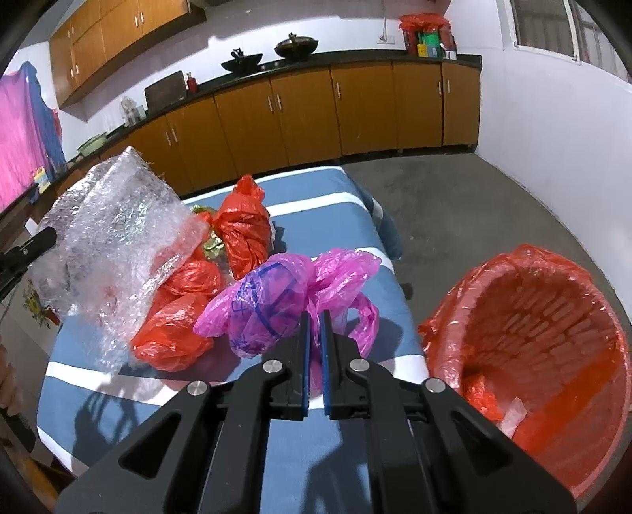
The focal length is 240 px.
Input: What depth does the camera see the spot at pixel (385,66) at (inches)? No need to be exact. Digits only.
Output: 46
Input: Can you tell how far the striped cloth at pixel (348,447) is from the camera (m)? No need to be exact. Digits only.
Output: 0.13
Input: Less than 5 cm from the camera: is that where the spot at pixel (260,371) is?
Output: Nope.
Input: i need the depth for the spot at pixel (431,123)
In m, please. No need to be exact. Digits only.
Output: 1.43
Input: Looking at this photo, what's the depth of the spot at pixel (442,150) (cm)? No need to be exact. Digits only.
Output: 166
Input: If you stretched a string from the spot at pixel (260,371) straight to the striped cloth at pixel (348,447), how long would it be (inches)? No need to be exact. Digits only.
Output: 4
